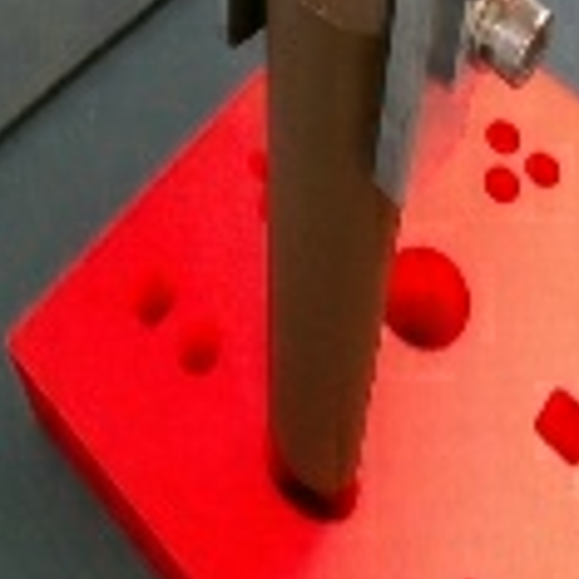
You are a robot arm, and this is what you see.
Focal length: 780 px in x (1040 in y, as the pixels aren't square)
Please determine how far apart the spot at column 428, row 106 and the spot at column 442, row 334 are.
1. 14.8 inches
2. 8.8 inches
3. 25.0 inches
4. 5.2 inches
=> 2
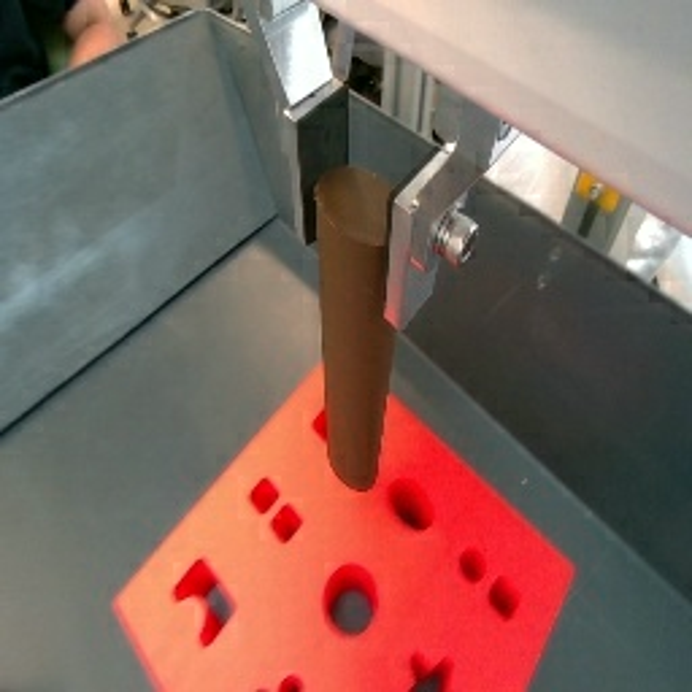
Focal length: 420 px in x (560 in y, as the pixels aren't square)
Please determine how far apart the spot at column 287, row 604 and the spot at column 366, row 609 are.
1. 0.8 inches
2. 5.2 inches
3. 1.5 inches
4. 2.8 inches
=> 4
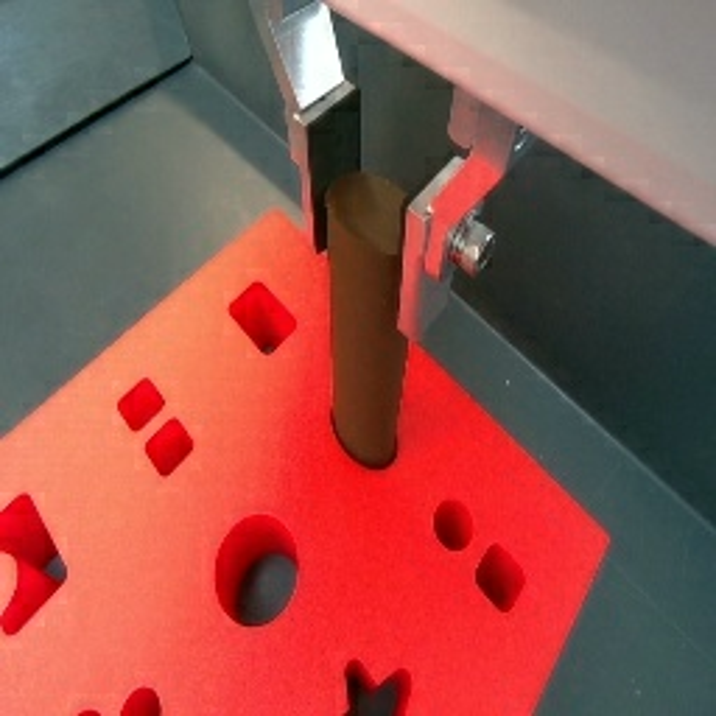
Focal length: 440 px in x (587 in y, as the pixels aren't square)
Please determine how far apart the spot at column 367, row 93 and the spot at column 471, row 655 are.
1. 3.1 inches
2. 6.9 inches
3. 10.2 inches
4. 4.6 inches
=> 3
